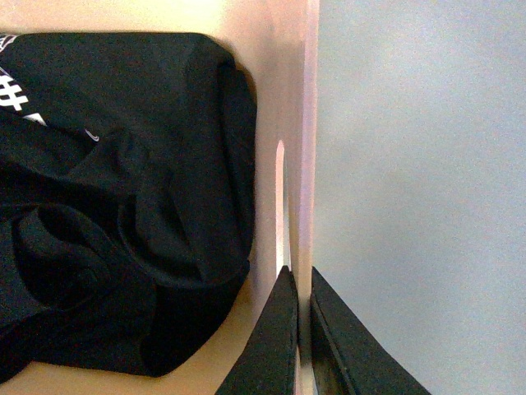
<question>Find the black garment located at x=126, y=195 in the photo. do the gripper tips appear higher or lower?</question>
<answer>Lower</answer>
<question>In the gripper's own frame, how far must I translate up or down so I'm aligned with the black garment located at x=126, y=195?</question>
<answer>0.044 meters down</answer>
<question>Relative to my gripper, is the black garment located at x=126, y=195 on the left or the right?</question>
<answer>Left</answer>
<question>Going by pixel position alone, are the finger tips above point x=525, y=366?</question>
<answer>Yes</answer>
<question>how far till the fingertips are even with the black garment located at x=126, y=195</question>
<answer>Around 0.129 meters</answer>
